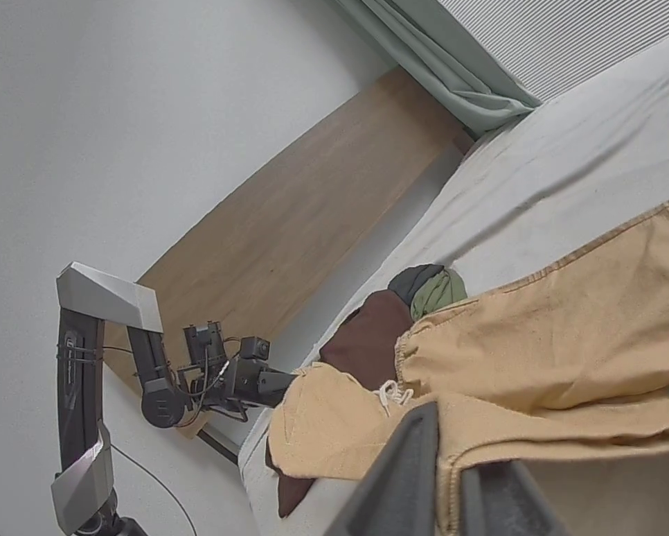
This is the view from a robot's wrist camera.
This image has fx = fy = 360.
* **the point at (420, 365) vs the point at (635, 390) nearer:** point at (635, 390)
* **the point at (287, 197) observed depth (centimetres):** 115
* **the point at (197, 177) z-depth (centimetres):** 112
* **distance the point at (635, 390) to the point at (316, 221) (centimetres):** 102
